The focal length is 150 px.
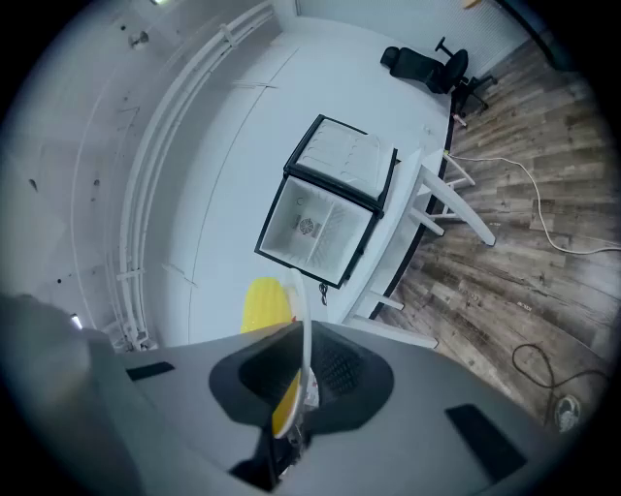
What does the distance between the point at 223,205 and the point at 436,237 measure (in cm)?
197.6

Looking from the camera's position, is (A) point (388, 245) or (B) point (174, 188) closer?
(A) point (388, 245)

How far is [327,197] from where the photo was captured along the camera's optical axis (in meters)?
0.677

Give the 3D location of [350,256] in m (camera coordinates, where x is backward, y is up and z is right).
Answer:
(-0.666, -0.038, 0.207)

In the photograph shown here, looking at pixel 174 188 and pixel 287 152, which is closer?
pixel 287 152

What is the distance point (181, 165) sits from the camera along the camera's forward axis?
1288 mm

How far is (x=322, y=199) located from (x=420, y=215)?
81.7 centimetres

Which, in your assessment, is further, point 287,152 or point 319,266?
point 287,152

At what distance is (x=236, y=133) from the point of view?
1.189 metres

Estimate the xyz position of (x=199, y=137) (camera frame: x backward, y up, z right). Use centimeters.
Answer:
(-121.8, 127.8, -122.6)

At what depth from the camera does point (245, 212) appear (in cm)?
130.3

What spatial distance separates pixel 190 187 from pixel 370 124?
197.3 centimetres

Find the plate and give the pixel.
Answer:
(300, 308)

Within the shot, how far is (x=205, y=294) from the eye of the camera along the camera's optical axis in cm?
149.9

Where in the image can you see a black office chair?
(426, 67)

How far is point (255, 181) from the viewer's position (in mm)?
1251

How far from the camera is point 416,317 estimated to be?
2.961ft

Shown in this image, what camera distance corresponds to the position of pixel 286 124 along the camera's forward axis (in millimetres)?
1139

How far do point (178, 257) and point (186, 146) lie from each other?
1.350 m
